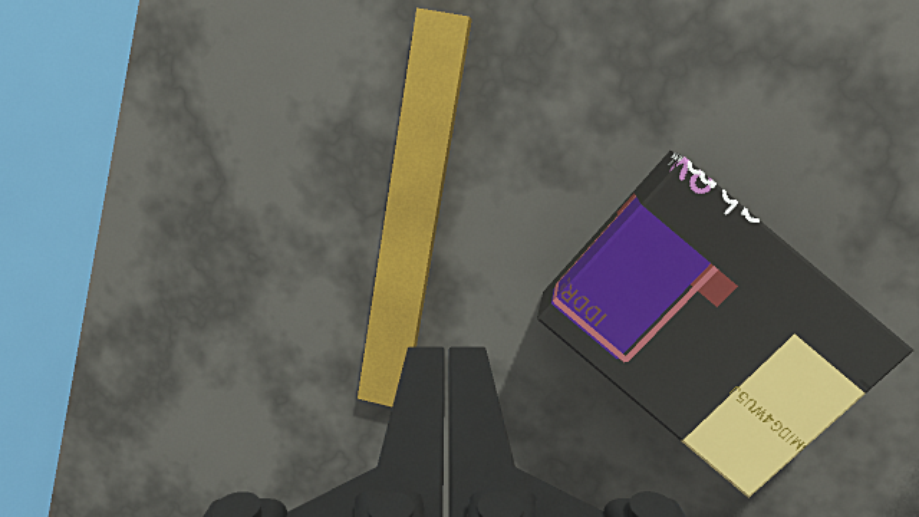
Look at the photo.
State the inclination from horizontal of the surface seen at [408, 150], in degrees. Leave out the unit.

0

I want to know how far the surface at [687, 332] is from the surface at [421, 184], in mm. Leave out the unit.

82

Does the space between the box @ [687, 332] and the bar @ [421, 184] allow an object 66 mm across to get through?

Nope

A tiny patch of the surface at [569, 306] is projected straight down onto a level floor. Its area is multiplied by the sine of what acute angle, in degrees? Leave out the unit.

90

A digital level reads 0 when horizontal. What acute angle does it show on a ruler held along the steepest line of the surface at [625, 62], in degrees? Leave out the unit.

0

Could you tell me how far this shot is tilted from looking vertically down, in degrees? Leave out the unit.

15

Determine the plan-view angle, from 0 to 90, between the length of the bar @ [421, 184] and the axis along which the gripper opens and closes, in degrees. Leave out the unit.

80

